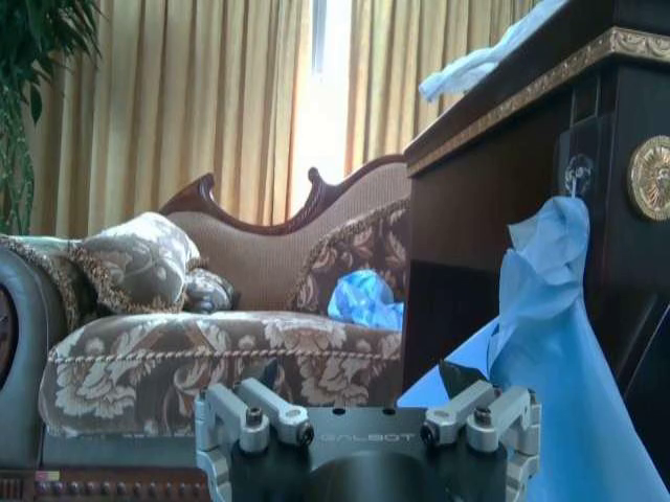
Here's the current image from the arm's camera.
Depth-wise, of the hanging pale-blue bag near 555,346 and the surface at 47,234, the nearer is the hanging pale-blue bag near 555,346.
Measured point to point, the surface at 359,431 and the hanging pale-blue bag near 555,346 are 0.19 metres apart.
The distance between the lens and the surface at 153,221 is 1.39 metres.
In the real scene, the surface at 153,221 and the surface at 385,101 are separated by 1.76 metres, point to point.
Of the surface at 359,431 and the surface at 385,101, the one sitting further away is the surface at 385,101.
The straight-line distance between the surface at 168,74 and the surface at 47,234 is 1.16 metres.
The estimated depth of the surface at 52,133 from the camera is 2.31 metres.
